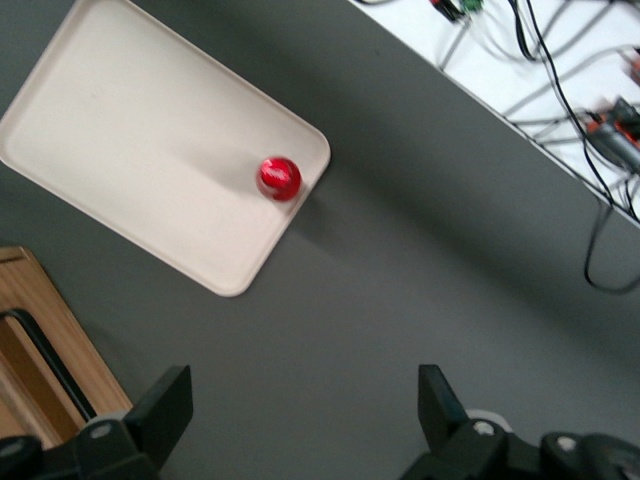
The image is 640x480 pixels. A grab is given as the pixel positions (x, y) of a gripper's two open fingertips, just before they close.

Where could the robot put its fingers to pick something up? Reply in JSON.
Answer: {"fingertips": [[251, 185], [310, 175]]}

